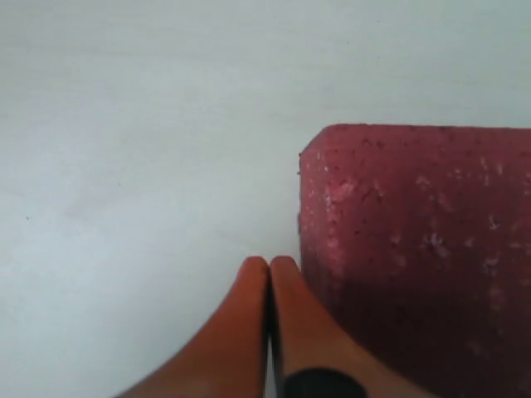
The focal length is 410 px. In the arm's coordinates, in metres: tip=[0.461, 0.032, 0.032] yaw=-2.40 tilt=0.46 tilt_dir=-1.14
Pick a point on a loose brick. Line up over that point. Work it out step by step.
Loose brick: at (415, 249)
Spot straight below the gripper: (249, 267)
Gap right in the picture ≈ 0.033 m
Gap up in the picture ≈ 0.013 m
Picture right, in the arm's axes = (cos(yaw), sin(yaw)) = (cos(-2.40), sin(-2.40)) = (-0.737, -0.675)
Picture up, in the arm's axes = (-sin(yaw), cos(yaw)) = (0.675, -0.737)
Move = gap right × picture right + gap up × picture up = 0.033 × (-0.737, -0.675) + 0.013 × (0.675, -0.737) = (-0.016, -0.032) m
New position = tip + move = (0.461, 0.032) + (-0.016, -0.032) = (0.445, 0.000) m
Distance to move = √((-0.016)² + (-0.032)²) = 0.036 m
Lined up already (within 0.02 m)? 0.036 ≥ 0.02, so no
